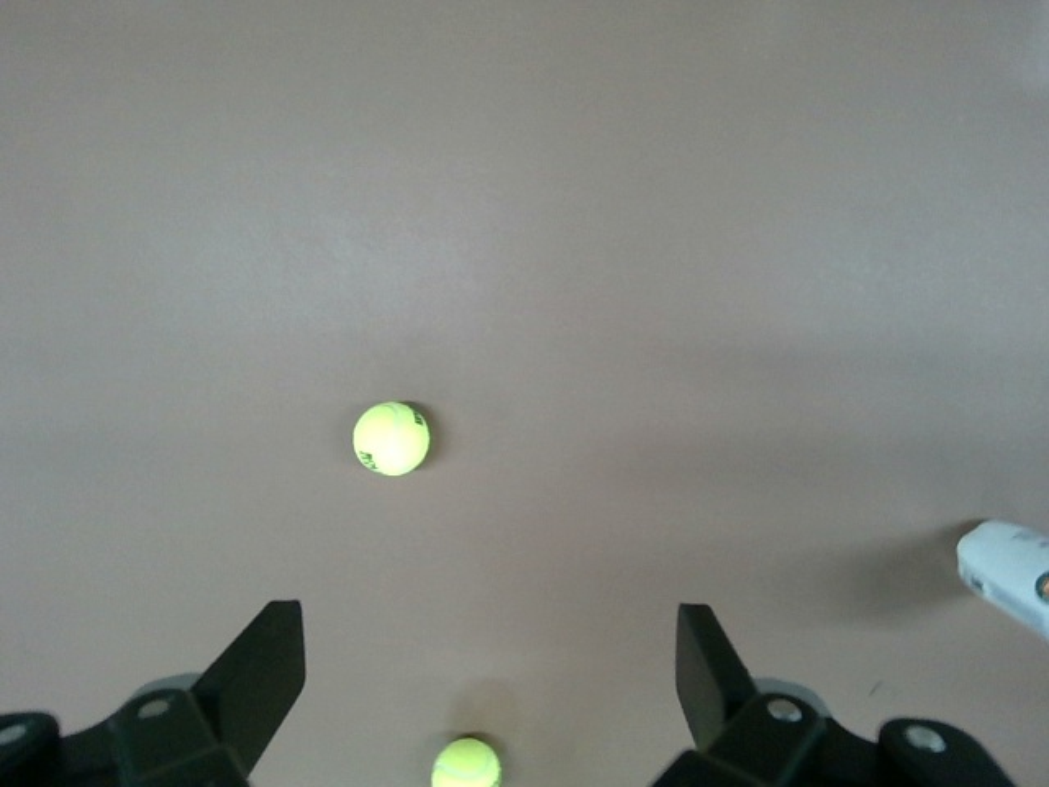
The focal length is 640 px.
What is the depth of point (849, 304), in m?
0.582
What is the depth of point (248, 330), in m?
0.615
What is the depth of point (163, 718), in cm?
10.5
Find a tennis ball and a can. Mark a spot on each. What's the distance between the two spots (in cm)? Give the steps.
Tennis ball: pixel (390, 438), depth ≈ 57.0 cm
Can: pixel (1008, 574), depth ≈ 52.9 cm
Difference across the image ≈ 53.9 cm
Depth difference = 57.0 − 52.9 = 4.1 cm
Distance = √(difference across the image² + depth difference²) = √(53.9² + 4.1²) = 54.1 cm
